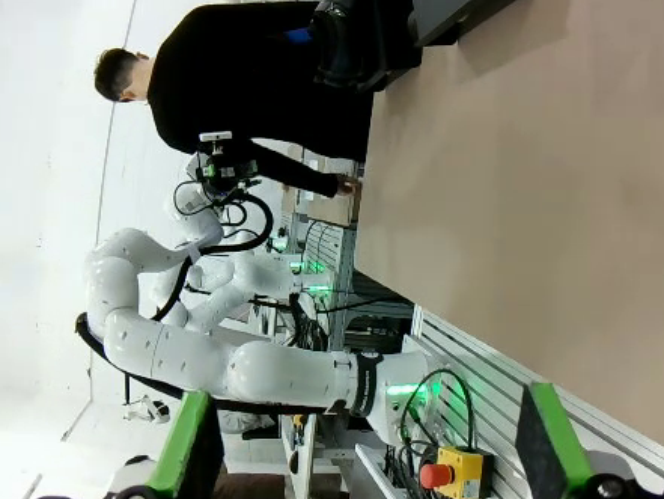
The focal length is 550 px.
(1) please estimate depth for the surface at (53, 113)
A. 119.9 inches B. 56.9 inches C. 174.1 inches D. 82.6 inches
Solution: C.
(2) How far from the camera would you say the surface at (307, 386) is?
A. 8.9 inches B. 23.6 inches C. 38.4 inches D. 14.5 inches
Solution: C.
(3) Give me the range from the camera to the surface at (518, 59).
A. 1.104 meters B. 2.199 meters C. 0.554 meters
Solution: C.
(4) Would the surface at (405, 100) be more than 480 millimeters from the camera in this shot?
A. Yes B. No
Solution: A.
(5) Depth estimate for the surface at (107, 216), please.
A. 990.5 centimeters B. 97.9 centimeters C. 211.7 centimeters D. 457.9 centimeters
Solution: D.
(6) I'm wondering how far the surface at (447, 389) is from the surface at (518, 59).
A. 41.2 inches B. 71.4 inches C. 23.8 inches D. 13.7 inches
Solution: C.
